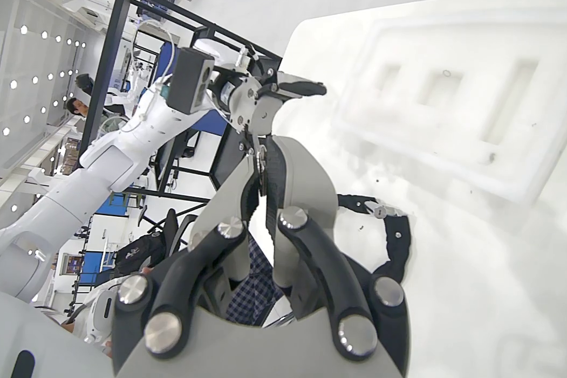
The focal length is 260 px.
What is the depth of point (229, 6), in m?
3.34
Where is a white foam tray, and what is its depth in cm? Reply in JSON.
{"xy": [482, 97], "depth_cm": 29.5}
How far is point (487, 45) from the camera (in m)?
0.30
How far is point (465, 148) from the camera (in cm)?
29.9
